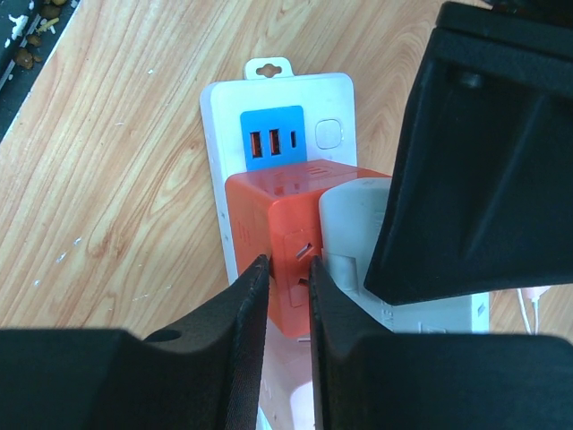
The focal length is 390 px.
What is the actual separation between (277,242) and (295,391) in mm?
72

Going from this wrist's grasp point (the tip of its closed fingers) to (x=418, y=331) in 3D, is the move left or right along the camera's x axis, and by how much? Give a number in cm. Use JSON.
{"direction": "right", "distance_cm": 4.4}

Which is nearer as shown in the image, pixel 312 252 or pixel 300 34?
pixel 312 252

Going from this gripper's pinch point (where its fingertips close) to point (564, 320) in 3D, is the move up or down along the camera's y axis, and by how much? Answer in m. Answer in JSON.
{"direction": "down", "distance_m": 0.098}

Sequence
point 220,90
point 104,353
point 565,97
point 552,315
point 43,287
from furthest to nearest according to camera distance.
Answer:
point 552,315 → point 43,287 → point 220,90 → point 565,97 → point 104,353

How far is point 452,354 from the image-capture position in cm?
3.2

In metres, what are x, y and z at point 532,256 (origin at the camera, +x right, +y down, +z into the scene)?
(0.057, 0.010, 0.086)

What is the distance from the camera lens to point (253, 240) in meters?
0.162

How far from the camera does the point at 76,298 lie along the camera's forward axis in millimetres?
205

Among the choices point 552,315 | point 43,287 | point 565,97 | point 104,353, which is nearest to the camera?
point 104,353

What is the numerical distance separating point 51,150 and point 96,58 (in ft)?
0.157

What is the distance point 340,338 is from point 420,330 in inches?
2.73

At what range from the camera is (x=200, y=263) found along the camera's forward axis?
22.7cm

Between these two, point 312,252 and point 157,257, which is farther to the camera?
point 157,257

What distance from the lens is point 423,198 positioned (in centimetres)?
9.8

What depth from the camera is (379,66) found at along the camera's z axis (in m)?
0.242

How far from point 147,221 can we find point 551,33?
7.58 inches

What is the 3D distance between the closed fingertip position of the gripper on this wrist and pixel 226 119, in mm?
75

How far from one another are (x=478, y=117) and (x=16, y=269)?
8.25 inches

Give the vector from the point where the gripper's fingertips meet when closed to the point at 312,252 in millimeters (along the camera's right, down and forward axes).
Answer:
(9, -4, -2)

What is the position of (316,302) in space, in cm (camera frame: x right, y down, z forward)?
(0.8, 2.2, 9.8)

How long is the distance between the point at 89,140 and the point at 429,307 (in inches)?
6.69

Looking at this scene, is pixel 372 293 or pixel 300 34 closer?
pixel 372 293

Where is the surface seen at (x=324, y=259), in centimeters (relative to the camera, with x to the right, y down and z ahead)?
(1.5, 1.7, 14.5)

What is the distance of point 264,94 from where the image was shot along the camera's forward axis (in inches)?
7.15

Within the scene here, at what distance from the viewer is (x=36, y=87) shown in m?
0.176

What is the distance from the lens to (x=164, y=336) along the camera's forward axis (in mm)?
74
